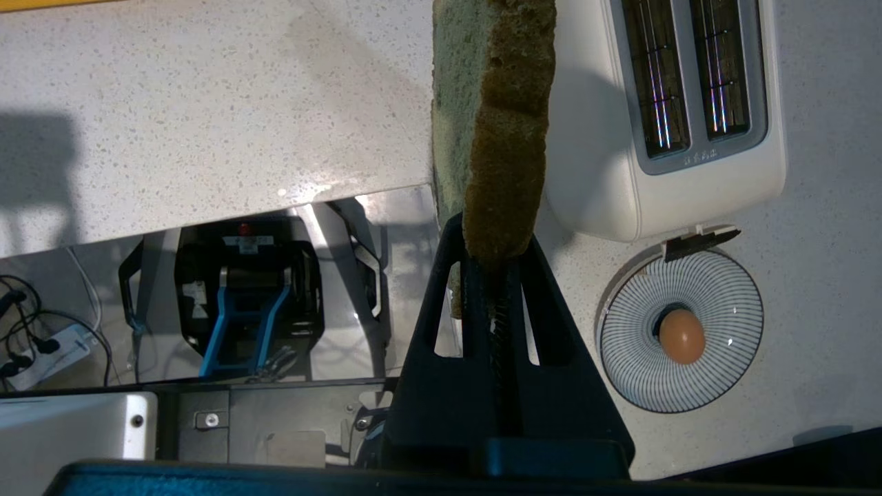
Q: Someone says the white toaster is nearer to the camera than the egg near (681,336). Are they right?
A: Yes
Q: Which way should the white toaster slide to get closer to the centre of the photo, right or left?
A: Left
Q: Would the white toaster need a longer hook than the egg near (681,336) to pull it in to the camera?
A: No
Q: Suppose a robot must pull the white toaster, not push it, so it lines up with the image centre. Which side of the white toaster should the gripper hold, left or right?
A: Left
